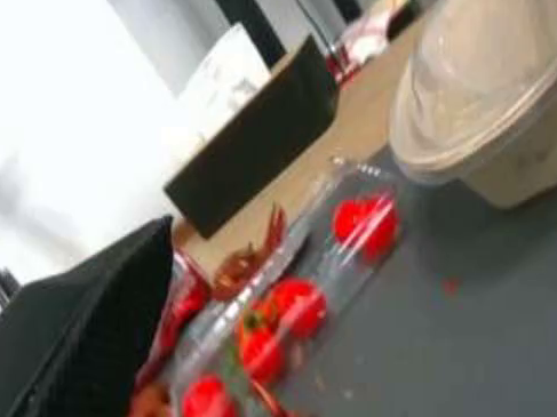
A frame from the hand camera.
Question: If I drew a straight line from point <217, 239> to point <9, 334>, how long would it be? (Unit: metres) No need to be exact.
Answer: approx. 0.65 m

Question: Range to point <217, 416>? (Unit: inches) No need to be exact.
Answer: approx. 14 in

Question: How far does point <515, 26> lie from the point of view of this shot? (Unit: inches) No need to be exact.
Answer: approx. 13 in

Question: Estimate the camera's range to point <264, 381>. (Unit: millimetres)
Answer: approx. 371 mm

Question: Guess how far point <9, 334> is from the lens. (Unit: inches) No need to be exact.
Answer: approx. 3 in

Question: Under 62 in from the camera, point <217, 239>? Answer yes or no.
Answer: yes

